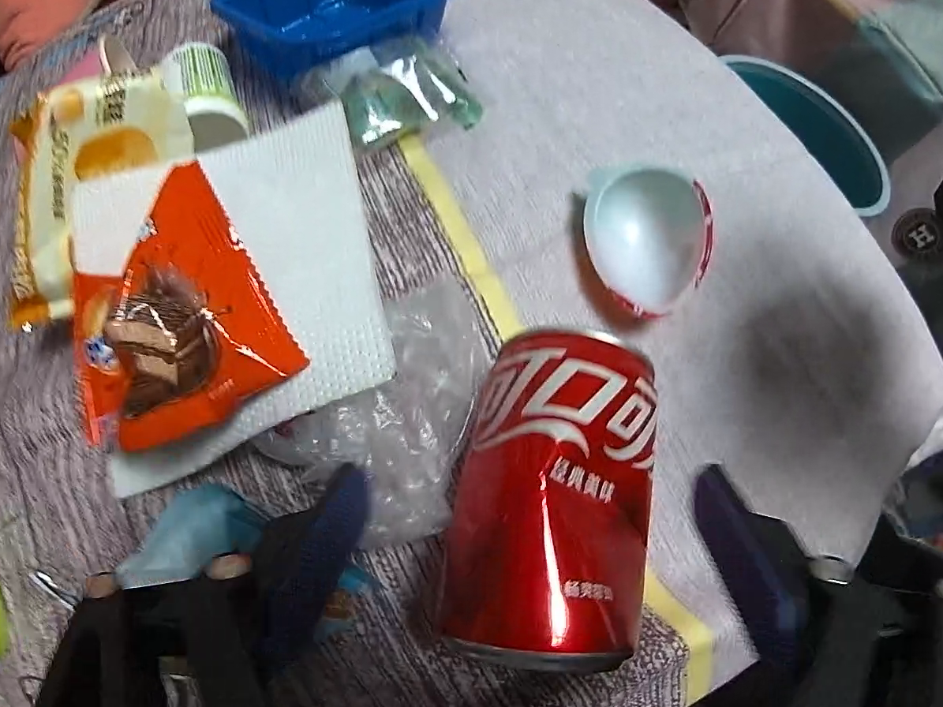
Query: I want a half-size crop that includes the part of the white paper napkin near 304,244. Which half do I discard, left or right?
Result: right
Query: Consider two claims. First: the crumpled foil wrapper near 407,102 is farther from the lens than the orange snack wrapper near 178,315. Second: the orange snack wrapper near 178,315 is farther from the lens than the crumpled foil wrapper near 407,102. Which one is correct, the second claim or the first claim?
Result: the first claim
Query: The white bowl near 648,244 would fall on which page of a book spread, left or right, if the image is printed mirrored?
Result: left
